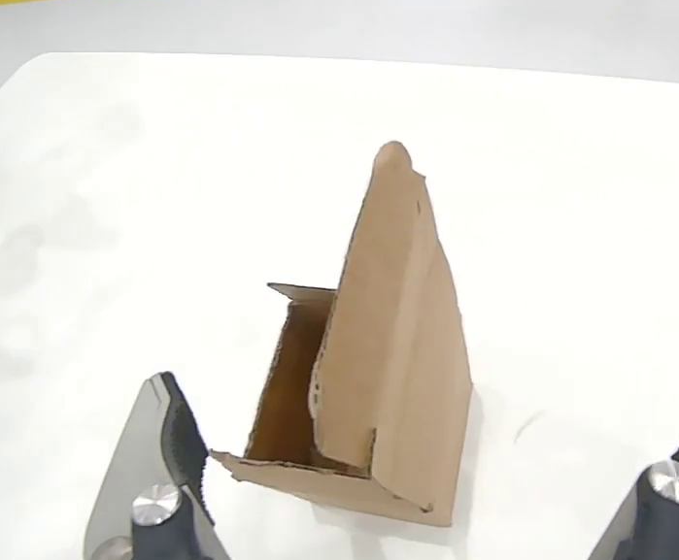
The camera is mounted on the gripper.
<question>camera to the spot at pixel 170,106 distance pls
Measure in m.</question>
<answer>0.494 m.</answer>
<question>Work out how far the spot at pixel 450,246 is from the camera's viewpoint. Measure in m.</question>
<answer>0.318 m.</answer>
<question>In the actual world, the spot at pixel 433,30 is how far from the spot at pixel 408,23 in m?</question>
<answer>0.096 m.</answer>
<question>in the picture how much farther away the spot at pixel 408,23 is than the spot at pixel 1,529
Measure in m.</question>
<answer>1.297 m.</answer>
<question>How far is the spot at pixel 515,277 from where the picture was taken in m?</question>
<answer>0.289 m.</answer>
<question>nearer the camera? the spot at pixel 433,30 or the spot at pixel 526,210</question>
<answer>The spot at pixel 526,210.</answer>
